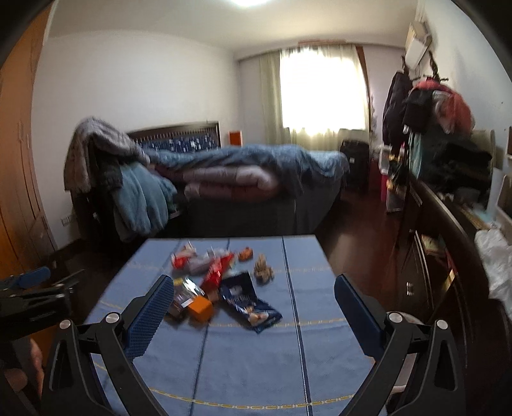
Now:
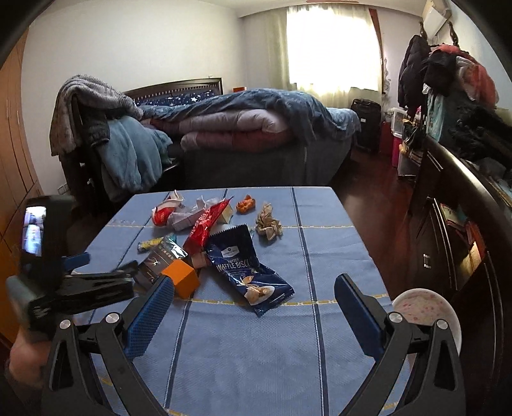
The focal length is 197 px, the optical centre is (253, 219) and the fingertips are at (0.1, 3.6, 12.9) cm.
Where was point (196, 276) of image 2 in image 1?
[212, 307]
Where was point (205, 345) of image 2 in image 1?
[220, 353]
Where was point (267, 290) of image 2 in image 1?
[263, 315]
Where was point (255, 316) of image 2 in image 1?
[255, 333]
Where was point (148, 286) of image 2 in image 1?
[176, 315]
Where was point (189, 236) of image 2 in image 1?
[206, 280]
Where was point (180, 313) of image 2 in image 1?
[200, 333]
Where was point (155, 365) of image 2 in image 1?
[182, 369]
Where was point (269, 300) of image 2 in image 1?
[265, 322]
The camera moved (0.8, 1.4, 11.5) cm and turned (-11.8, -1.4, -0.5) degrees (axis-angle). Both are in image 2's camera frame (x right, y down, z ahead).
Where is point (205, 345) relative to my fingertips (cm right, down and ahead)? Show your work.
Same point in image 1: (220, 353)
Lens distortion: too large to triangulate
Estimated depth ≈ 18.9 cm
Right of the camera ≈ -5.5 cm
Down from the camera ≈ 14.5 cm
From the fingertips = (right, down, depth) − fingertips = (-5.5, 14.5, 18.9) − (0.1, 3.6, 12.9) = (-5.6, 10.9, 6.0) cm
Between the fingers? no
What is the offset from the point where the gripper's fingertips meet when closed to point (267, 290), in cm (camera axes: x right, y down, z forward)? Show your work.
Same point in image 1: (263, 315)
Lens distortion: too large to triangulate
Estimated depth ≈ 22.9 cm
Right of the camera ≈ 1.7 cm
Down from the camera ≈ 8.5 cm
From the fingertips = (right, down, depth) − fingertips = (1.7, 8.5, 22.9) − (0.1, 3.6, 12.9) = (1.6, 4.9, 10.0) cm
Between the fingers? no
